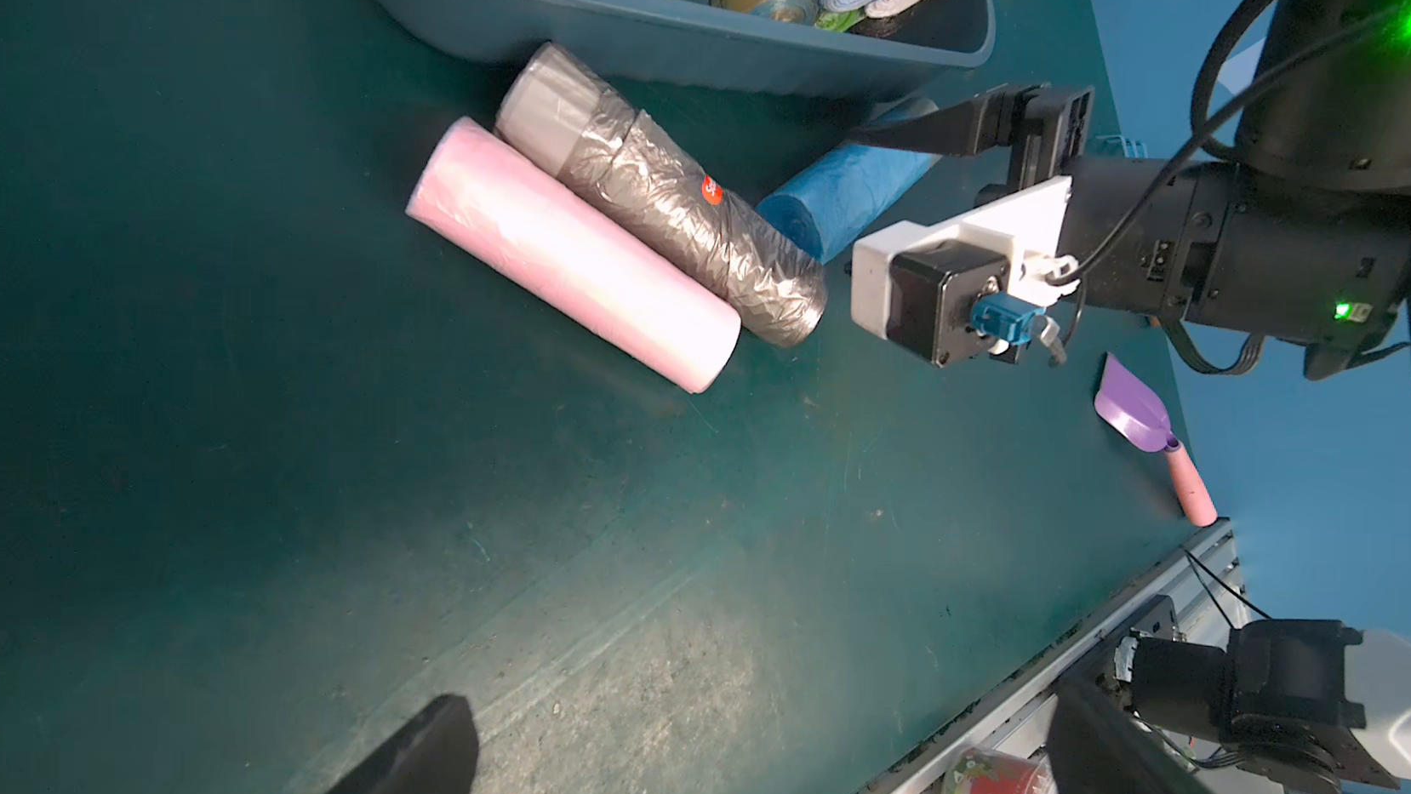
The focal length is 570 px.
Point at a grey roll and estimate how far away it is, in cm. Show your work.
Position in the image: (684, 215)
Edges: (515, 80), (820, 316)
Span in the image = √((820 − 515)² + (316 − 80)²) = 386 px
Physical span ≈ 15.2 cm
Depth = focal length × physical span / span in the image = 570 × 15.2 / 386 = 22.4 cm
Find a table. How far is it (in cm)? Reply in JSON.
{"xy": [219, 534], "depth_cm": 17.1}
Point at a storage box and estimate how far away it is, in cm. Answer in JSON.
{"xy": [659, 48], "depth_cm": 23.6}
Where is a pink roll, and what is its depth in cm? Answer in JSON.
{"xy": [570, 252], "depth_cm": 20.9}
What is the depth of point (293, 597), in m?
0.18
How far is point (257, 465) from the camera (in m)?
0.18
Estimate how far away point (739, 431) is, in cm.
28.4
